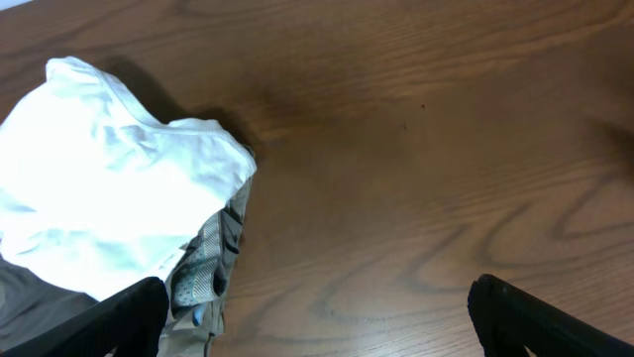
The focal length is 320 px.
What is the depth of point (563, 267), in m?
0.381
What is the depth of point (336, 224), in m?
0.405
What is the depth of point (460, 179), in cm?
40.7
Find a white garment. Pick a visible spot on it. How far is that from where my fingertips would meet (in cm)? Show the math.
Where the fingertips would meet: pixel (316, 292), depth ≈ 9.5 cm
White garment: pixel (117, 179), depth ≈ 31.1 cm
Ahead = object depth - fingertip depth = 31.1 - 9.5 = 21.6 cm
Right of the fingertips ≈ -19.7 cm
Down from the fingertips ≈ -3.2 cm
Total distance = √(ahead² + right² + down²) = √(21.6² + (-19.7)² + (-3.2)²) = 29.4 cm
